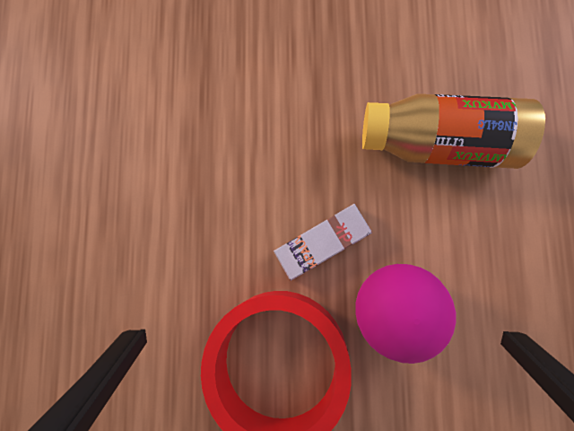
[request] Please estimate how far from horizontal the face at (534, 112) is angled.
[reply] 14 deg
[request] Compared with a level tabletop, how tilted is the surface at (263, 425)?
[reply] 90 deg
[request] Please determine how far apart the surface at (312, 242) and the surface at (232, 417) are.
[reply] 119 mm
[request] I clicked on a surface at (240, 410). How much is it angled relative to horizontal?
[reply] 90 deg
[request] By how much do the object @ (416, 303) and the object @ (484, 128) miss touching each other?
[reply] 67 mm
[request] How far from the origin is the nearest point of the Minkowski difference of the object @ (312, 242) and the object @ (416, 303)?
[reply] 23 mm
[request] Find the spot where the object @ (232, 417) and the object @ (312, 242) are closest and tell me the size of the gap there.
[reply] 9 mm
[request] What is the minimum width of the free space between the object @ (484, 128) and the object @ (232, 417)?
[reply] 107 mm
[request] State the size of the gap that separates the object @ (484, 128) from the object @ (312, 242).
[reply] 37 mm
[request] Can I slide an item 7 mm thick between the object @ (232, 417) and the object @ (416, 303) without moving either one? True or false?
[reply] True
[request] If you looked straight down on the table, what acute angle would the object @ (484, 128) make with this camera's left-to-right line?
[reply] 5 deg
